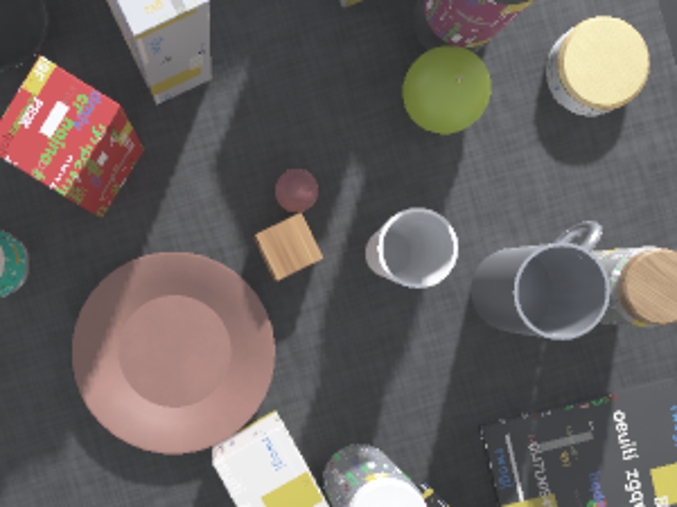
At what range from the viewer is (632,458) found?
0.795 m

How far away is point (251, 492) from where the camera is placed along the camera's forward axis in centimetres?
66.9

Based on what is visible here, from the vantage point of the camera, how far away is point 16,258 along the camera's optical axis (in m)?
0.678

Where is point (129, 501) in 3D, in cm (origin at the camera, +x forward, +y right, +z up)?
(73.1, -19.8, -23.6)

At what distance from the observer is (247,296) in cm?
73.7

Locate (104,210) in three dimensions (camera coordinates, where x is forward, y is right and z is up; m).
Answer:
(0.730, -0.218, 0.039)

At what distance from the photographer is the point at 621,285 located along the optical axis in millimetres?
685

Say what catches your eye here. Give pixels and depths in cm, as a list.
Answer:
- plate (172, 352): 73.9 cm
- mug (547, 287): 79.7 cm

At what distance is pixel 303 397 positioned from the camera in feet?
2.496

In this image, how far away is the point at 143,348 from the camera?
2.412ft

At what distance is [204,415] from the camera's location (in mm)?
736
